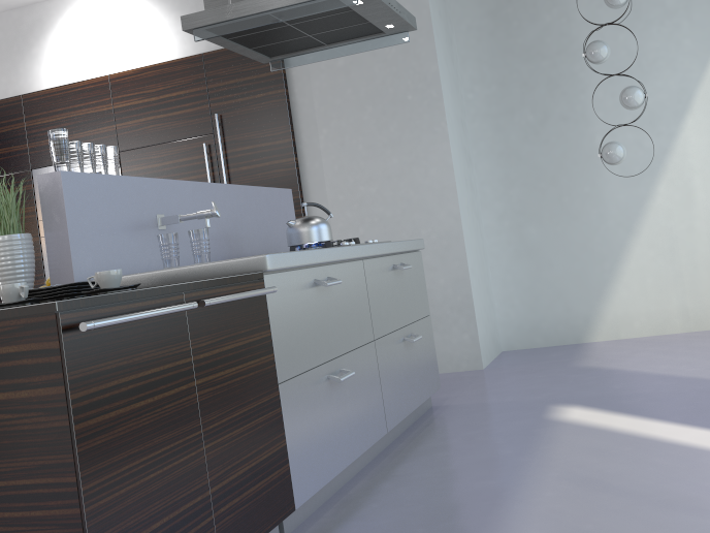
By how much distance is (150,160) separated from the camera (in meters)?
6.78

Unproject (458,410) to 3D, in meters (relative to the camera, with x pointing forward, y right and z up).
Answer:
(4.80, 0.54, -0.74)

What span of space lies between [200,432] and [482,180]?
489 centimetres

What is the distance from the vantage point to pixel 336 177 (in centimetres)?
642

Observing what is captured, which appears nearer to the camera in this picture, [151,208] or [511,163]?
[151,208]

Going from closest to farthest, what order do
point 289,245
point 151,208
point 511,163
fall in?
point 151,208 < point 289,245 < point 511,163

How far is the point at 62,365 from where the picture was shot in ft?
6.26

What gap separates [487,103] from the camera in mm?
6935

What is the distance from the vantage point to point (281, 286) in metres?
3.07

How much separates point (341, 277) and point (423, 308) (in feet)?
4.32

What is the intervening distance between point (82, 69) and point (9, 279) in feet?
14.1

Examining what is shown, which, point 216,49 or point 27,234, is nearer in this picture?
point 27,234

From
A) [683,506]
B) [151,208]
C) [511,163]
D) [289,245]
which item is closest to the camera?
[683,506]

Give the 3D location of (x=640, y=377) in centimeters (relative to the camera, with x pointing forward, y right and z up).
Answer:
(502, 154, -60)

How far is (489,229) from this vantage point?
6982mm

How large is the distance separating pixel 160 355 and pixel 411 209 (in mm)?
4137

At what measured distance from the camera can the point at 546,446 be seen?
373cm

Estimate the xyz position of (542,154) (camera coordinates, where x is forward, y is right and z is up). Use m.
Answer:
(6.83, 1.40, 0.84)

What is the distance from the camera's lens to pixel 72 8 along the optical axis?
6995 millimetres

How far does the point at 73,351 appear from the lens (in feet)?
6.35

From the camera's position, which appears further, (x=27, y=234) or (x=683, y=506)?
(x=27, y=234)

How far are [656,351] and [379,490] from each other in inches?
121

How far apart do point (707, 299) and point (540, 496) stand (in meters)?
4.00
